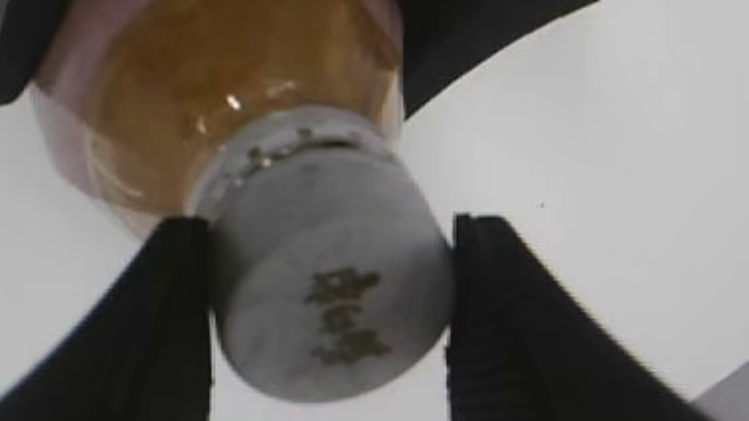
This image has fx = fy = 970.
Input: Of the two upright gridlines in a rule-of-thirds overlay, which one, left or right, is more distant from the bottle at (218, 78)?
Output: right
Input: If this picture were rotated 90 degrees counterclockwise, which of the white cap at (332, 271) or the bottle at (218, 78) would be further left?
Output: the bottle
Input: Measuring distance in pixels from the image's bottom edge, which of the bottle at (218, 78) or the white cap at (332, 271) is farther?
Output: the bottle
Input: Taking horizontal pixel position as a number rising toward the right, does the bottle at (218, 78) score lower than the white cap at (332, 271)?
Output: yes
